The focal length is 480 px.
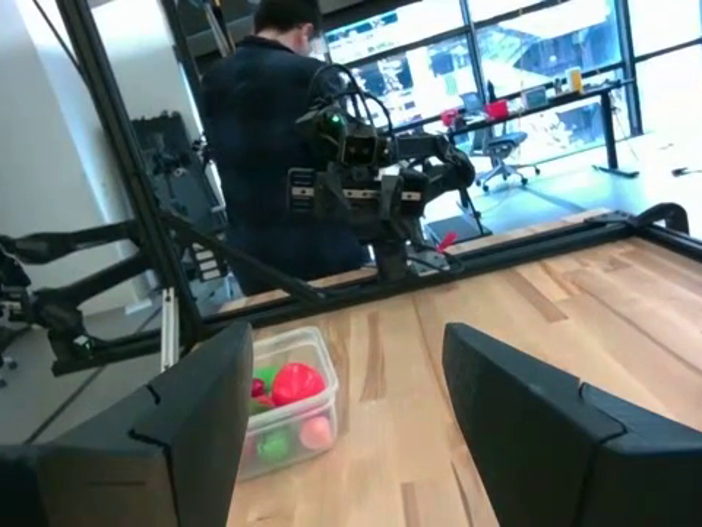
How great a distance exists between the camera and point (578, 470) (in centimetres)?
6.5

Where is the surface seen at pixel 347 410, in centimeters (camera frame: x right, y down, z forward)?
(-0.5, 15.5, 50.3)

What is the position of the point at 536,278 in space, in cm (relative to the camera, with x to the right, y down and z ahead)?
(26.0, 2.2, 69.0)

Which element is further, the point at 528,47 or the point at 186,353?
the point at 528,47

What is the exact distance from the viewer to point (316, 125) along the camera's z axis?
0.651m

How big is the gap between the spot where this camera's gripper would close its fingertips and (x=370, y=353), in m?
0.508

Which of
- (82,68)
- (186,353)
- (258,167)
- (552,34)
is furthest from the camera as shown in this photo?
(552,34)

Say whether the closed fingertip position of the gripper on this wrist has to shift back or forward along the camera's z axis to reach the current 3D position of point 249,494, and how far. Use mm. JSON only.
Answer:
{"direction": "forward", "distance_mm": 306}

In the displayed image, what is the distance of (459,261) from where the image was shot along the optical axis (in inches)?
30.67

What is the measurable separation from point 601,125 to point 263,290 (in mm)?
4345

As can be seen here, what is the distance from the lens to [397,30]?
4.290 meters

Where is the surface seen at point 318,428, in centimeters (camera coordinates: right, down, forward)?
(-3.1, 15.1, 43.4)

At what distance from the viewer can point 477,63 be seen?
433.1 centimetres

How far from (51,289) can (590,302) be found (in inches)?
32.95

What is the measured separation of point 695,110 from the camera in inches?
168.67

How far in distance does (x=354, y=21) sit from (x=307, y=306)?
165.35 inches

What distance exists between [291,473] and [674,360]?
1.186 feet

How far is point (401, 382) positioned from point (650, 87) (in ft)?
15.811

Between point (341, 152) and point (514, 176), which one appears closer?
point (341, 152)

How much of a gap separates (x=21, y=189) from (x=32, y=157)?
300 millimetres

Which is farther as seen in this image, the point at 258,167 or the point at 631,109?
the point at 631,109

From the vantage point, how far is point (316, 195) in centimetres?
61.7

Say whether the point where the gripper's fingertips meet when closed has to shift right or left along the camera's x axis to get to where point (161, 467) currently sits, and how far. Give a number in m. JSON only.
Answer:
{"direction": "left", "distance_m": 0.025}

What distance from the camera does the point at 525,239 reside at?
0.809m

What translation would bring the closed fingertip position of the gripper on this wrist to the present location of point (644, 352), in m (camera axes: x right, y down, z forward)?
(0.276, 0.066, 0.360)

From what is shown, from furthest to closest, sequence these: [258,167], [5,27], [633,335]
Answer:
[5,27] → [258,167] → [633,335]

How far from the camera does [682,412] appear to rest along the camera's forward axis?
15.22 inches
